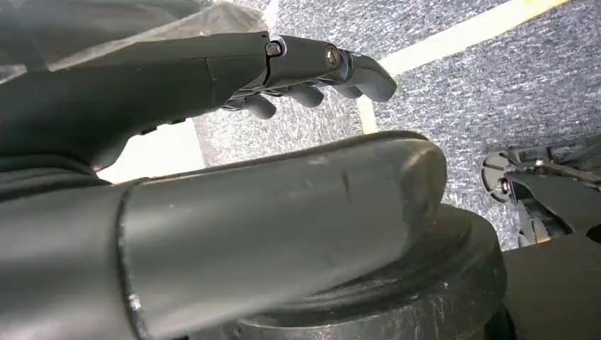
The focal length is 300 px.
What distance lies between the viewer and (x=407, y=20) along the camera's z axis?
58.6cm

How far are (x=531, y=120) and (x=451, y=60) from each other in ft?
0.541

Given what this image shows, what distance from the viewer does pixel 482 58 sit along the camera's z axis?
0.495 m

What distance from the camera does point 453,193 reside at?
59.1 centimetres

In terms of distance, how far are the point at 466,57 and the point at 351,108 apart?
0.248m

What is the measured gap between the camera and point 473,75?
51.3 cm

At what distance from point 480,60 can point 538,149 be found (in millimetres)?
170

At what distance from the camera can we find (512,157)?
0.471m

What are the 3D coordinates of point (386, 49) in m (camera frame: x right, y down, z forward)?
(0.169, -0.257, 0.634)

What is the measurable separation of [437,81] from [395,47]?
120 mm

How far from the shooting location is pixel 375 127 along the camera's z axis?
686 millimetres

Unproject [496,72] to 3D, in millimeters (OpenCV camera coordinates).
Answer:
(307, -160, 484)

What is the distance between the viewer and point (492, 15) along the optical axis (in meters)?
0.474

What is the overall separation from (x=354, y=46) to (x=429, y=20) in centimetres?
18.0

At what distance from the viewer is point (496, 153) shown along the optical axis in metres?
0.496

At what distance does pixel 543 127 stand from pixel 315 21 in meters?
0.548

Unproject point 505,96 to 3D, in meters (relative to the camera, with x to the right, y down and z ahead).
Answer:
(0.319, -0.120, 0.480)

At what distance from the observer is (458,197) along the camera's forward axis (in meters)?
0.583
